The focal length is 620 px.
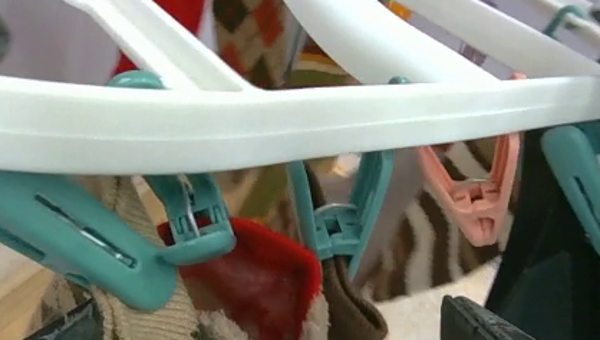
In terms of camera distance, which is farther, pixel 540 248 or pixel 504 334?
pixel 540 248

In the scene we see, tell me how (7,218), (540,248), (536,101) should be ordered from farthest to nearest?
1. (540,248)
2. (536,101)
3. (7,218)

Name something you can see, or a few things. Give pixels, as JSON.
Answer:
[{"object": "hanger", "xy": [92, 125]}]

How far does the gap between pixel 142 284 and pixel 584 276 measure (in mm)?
193

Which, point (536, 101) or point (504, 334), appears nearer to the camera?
point (504, 334)

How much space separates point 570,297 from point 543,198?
0.045m

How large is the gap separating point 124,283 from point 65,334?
0.014 metres

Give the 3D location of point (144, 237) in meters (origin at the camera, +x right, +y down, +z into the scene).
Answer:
(-0.030, 0.013, 0.116)

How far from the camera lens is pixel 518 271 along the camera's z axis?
234mm

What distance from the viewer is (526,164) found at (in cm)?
24.0

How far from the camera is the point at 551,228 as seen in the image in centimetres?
23.2

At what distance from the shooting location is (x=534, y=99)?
0.177m

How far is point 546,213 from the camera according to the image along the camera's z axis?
230mm

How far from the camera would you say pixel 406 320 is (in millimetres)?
696

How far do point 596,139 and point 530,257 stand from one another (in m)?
0.052

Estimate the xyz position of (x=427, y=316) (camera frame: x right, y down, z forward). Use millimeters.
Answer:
(146, 169, 707)

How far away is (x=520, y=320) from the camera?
0.238 metres

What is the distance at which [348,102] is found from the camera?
4.93 inches
